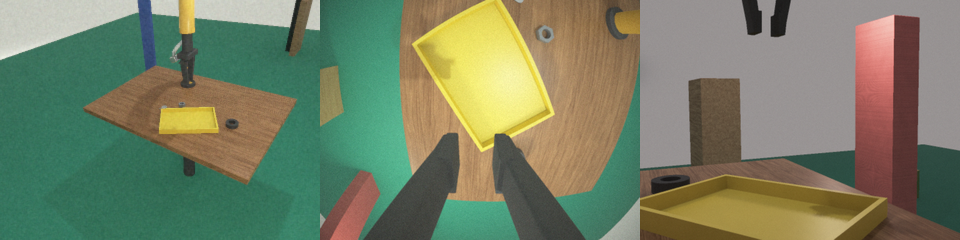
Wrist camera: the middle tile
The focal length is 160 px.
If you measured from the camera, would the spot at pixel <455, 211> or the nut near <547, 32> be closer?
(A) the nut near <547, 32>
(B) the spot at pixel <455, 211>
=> A
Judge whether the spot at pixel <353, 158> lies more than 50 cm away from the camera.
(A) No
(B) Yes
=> B
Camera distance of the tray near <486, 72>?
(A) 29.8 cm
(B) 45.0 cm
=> A
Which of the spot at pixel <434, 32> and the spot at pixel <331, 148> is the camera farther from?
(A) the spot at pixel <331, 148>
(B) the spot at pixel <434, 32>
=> A
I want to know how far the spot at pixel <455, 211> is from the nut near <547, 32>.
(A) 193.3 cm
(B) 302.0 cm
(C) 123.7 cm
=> A
